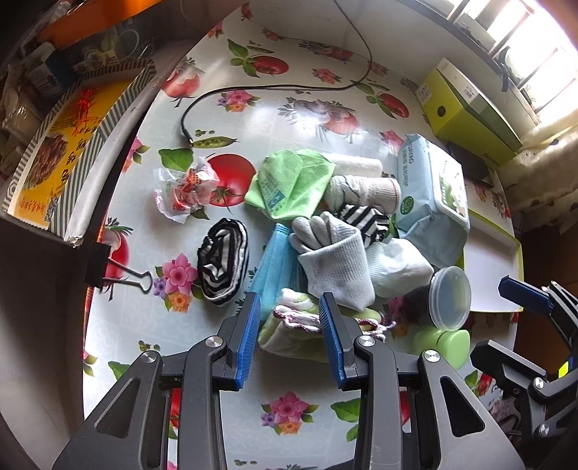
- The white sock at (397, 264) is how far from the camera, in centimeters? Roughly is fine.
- 19 centimeters
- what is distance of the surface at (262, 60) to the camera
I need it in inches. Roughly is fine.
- 12 inches
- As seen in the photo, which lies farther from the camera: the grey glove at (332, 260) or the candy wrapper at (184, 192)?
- the candy wrapper
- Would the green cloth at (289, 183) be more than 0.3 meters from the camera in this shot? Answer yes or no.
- no
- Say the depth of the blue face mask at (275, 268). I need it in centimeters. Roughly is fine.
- 19 centimeters
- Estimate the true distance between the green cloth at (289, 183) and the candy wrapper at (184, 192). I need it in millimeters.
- 104 millimeters
